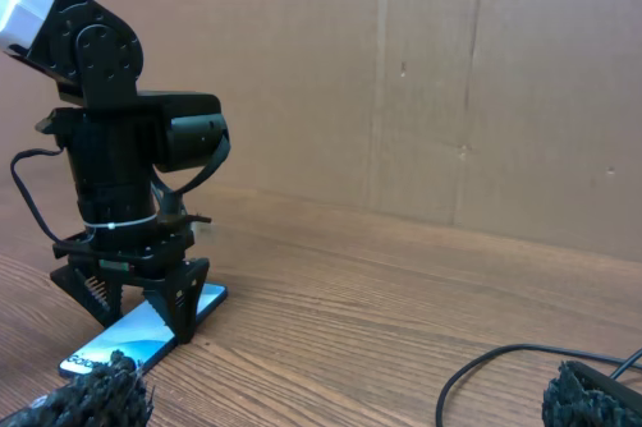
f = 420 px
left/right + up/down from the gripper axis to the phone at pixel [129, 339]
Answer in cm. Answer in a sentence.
In the tool frame, pointing the fingers straight at the phone at pixel [129, 339] calls for a shift of 21.2 cm left and 18.2 cm down.
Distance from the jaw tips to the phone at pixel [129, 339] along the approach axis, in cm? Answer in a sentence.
Only counting the approach direction, the phone at pixel [129, 339] is forward of the fingertip plane by 23.3 cm.
